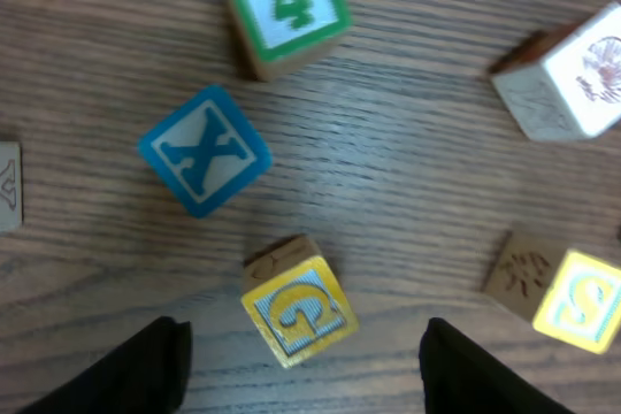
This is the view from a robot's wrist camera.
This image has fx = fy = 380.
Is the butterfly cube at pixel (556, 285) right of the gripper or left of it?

right

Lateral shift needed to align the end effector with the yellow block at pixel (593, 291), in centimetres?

10.6 cm right

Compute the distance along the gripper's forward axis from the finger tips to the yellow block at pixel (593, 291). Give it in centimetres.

~3.3 cm

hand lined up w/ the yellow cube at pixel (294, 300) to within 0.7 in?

yes

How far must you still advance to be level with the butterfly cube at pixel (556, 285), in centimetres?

~3.2 cm

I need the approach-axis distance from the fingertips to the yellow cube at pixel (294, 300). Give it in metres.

~0.024 m

